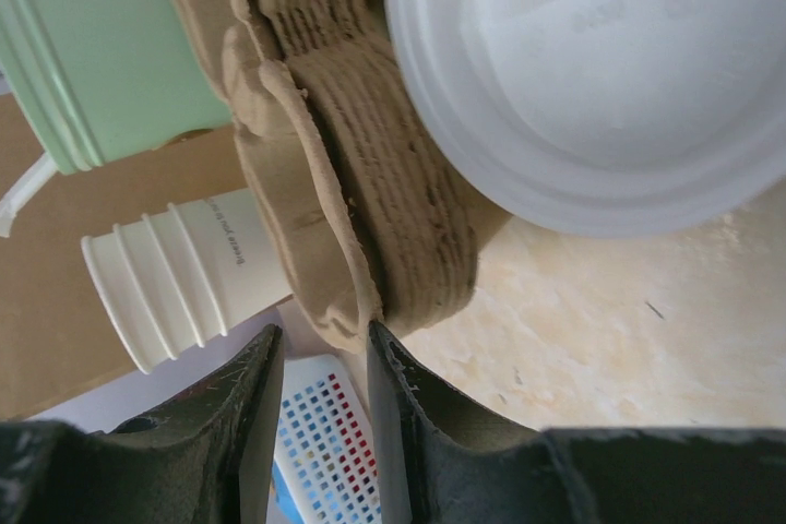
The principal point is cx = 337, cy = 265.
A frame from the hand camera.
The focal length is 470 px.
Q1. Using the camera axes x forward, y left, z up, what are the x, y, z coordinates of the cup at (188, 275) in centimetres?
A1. (25.4, 8.1, -0.6)

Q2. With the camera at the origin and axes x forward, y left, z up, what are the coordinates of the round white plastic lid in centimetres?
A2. (9.9, -5.7, 3.3)

